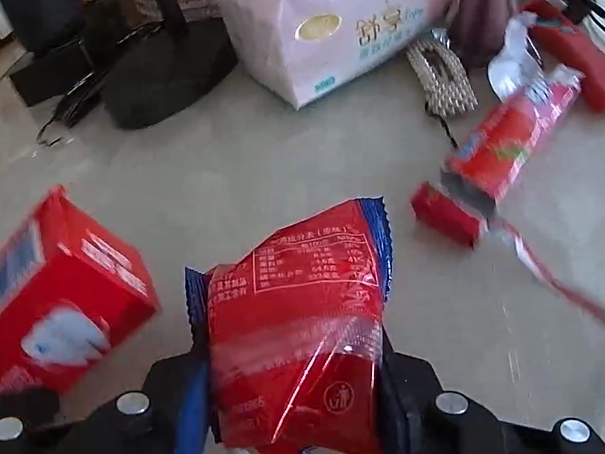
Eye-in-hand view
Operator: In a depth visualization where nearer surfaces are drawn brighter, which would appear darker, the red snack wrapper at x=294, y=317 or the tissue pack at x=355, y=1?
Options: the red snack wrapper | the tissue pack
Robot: the tissue pack
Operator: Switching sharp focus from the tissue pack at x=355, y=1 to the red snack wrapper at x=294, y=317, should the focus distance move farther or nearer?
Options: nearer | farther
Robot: nearer
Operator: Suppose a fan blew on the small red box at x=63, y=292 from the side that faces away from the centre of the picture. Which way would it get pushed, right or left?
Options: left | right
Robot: right
